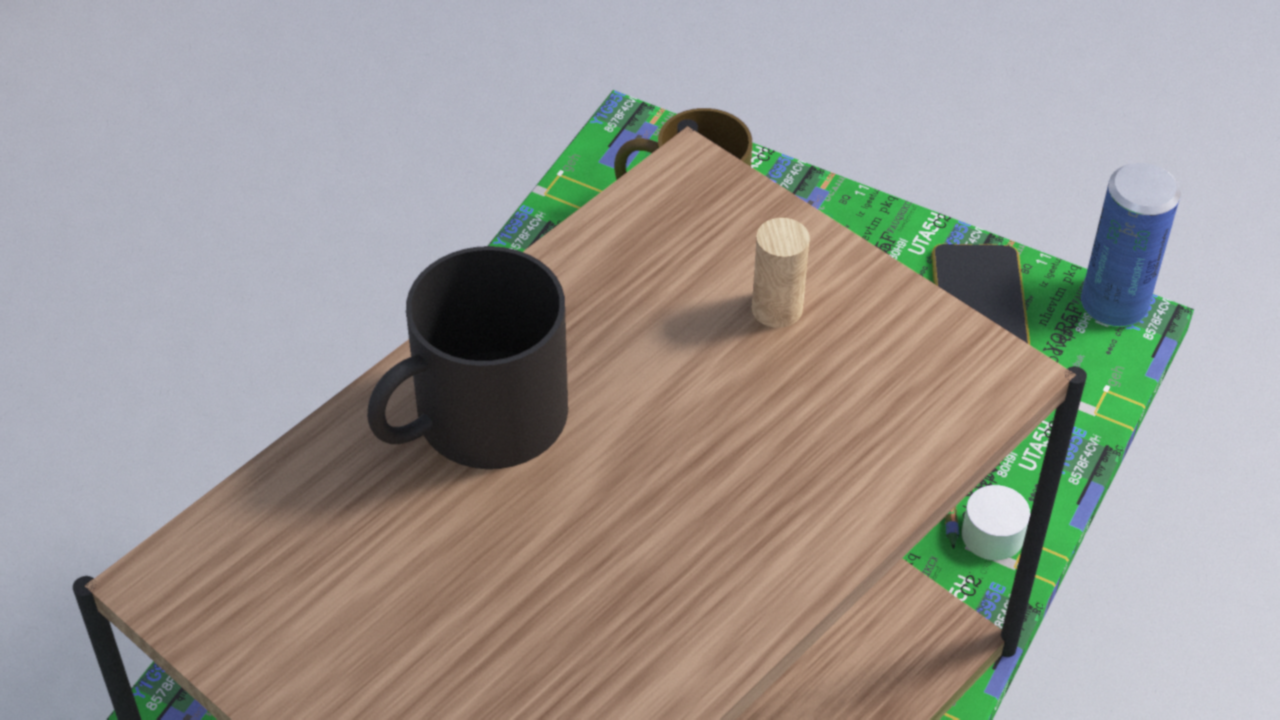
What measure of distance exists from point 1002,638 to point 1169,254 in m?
1.54

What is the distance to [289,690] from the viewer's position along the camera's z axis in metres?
1.13

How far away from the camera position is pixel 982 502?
1.54m

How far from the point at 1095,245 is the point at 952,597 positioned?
0.32 m

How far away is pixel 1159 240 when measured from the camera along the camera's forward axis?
1.61 metres

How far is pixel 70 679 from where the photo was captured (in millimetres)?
2472

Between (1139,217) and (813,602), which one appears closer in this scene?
(813,602)

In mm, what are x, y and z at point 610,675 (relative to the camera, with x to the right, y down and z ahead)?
(-15, 165, 1135)

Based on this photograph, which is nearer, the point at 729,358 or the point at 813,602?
the point at 813,602

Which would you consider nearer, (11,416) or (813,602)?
(813,602)

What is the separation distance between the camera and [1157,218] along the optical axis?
1589mm

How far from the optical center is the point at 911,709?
1445 millimetres

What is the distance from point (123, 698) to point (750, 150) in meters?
0.67

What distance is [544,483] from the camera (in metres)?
1.22

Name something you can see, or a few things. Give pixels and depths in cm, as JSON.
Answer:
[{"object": "mug", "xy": [482, 325], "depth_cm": 125.3}]

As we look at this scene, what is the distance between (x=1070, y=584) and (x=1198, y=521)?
19.1cm

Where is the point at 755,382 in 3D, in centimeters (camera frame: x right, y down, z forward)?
(6.7, 1.3, 126.3)

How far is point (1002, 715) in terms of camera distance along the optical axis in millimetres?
2450
